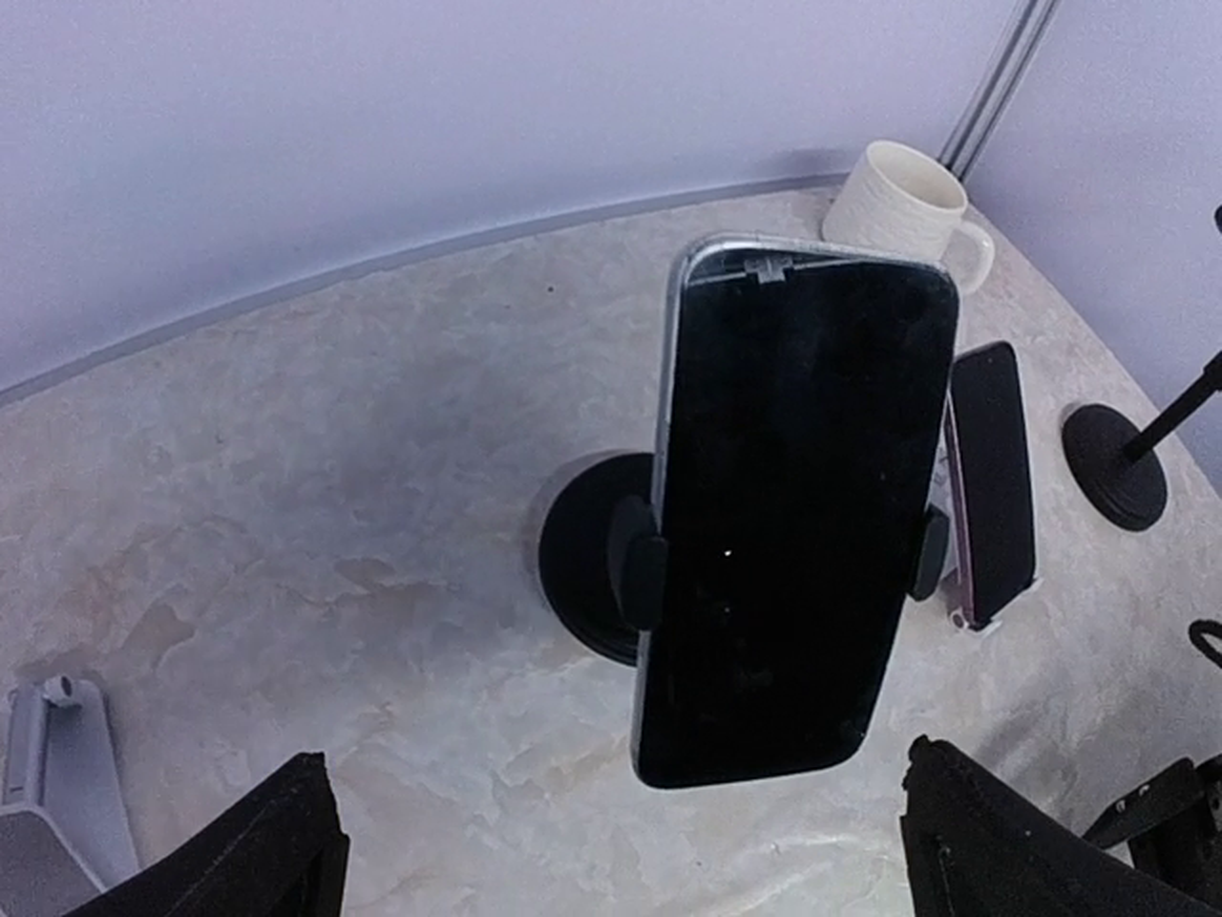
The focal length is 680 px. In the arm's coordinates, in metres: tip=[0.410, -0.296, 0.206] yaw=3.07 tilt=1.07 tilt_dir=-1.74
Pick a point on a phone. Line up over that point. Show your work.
Phone: pixel (808, 352)
Where the gripper would land: (542, 843)
Gap right in the picture ≈ 0.040 m
Gap up in the picture ≈ 0.086 m
Picture right, in the arm's axes = (cos(yaw), sin(yaw)) = (cos(3.07), sin(3.07)) = (-0.997, 0.072)
Picture up, in the arm's axes = (-sin(yaw), cos(yaw)) = (-0.072, -0.997)
Move = gap right × picture right + gap up × picture up = 0.040 × (-0.997, 0.072) + 0.086 × (-0.072, -0.997) = (-0.046, -0.083) m
New position = tip + move = (0.410, -0.296) + (-0.046, -0.083) = (0.364, -0.379) m
Distance to move = √((-0.046)² + (-0.083)²) = 0.095 m
Lined up before the move (within 0.02 m)? 0.095 ≥ 0.02, so no
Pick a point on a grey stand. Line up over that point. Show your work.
Grey stand: pixel (65, 725)
Where the gripper would land: (542, 843)
Gap right in the picture ≈ -0.235 m
Gap up in the picture ≈ 0.018 m
Picture right, in the arm's axes = (cos(yaw), sin(yaw)) = (cos(3.07), sin(3.07)) = (-0.997, 0.072)
Picture up, in the arm's axes = (-sin(yaw), cos(yaw)) = (-0.072, -0.997)
Move = gap right × picture right + gap up × picture up = -0.235 × (-0.997, 0.072) + 0.018 × (-0.072, -0.997) = (0.233, -0.035) m
New position = tip + move = (0.410, -0.296) + (0.233, -0.035) = (0.643, -0.331) m
Distance to move = √(0.233² + (-0.035)²) = 0.236 m
Lined up before the move (within 0.02 m)? 0.236 ≥ 0.02, so no
